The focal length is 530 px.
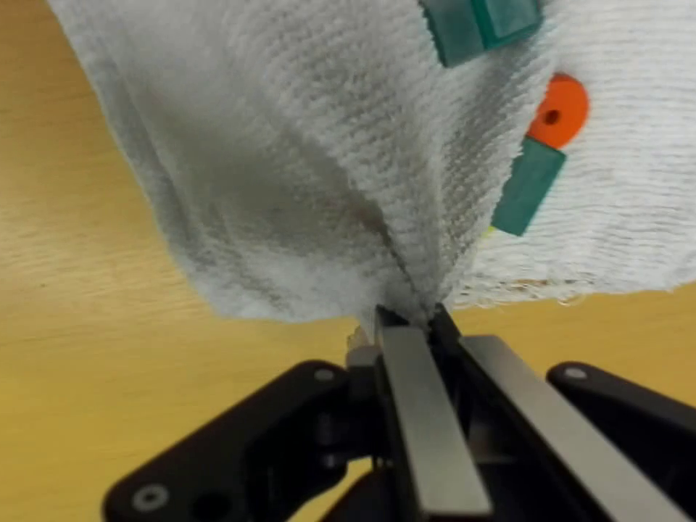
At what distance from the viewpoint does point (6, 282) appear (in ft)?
0.909

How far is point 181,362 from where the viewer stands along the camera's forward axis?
1.054ft

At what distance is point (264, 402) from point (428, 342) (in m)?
0.060

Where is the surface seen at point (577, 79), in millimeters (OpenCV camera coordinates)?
(99, -79, 238)

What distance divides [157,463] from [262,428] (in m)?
0.019

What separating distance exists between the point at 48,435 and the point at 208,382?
11.8cm

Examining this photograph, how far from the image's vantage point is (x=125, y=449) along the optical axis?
1.179ft

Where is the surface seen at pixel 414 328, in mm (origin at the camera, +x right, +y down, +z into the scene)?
(18, 19, 149)

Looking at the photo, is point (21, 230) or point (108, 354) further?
point (108, 354)

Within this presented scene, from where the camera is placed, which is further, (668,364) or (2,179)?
(668,364)

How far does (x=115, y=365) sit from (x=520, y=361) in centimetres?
26.5

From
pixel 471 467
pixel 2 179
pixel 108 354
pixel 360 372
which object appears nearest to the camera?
pixel 471 467

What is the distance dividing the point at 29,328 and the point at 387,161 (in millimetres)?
250

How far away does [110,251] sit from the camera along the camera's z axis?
0.272 meters

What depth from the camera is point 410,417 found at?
0.316 feet

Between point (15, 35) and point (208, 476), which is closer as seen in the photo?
point (208, 476)

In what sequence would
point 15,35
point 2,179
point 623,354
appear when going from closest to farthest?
point 15,35 → point 2,179 → point 623,354

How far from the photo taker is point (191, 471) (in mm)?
85

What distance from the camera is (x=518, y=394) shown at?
111mm

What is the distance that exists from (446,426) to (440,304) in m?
0.069

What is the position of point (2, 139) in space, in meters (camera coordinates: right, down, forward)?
(-0.156, -0.055, 0.231)

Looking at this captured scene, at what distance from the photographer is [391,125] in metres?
0.155

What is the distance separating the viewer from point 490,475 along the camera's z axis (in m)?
0.089
